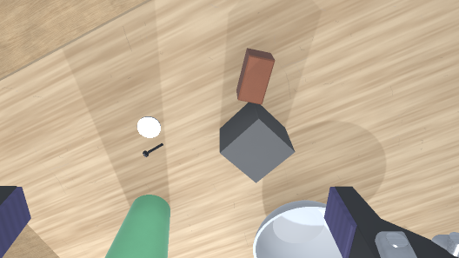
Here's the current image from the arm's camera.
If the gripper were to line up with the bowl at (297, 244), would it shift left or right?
Right.
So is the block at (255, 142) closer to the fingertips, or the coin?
The block.
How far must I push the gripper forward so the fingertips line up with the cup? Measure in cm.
12.7 centimetres.
